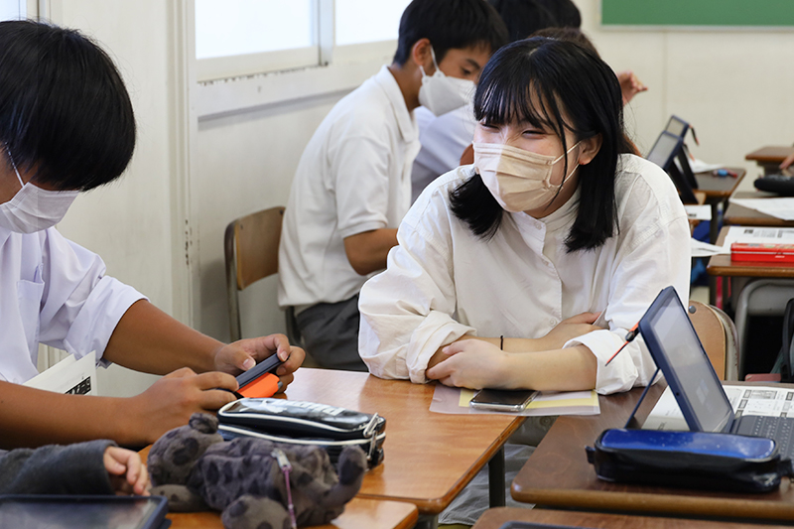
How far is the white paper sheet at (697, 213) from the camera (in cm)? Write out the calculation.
Opposite edges: (685, 211), (711, 211)
Real span parallel to the image plane: about 6.5 cm
Apparent span = 711 - 685 = 26 px
Focal length: about 1720 px
Depth = focal length * real span / apparent span = 1720 * 6.5 / 26 = 430.0 cm
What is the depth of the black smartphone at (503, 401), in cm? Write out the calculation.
Opposite edges: (470, 399), (532, 400)
Real span parallel to the image plane: about 8.9 cm
Apparent span = sqrt((532 - 470)^2 + (400 - 399)^2) = 62 px
Depth = focal length * real span / apparent span = 1720 * 8.9 / 62 = 246.9 cm
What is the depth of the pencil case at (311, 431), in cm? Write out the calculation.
Opposite edges: (217, 414), (383, 443)
Real span parallel to the image plane: about 22.1 cm
Apparent span = sqrt((383 - 217)^2 + (443 - 414)^2) = 169 px
Depth = focal length * real span / apparent span = 1720 * 22.1 / 169 = 224.9 cm
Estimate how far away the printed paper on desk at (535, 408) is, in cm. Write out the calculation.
Opposite edges: (432, 398), (600, 406)
Real span parallel to the image plane: about 24.5 cm
Apparent span = sqrt((600 - 432)^2 + (406 - 398)^2) = 168 px
Depth = focal length * real span / apparent span = 1720 * 24.5 / 168 = 250.8 cm
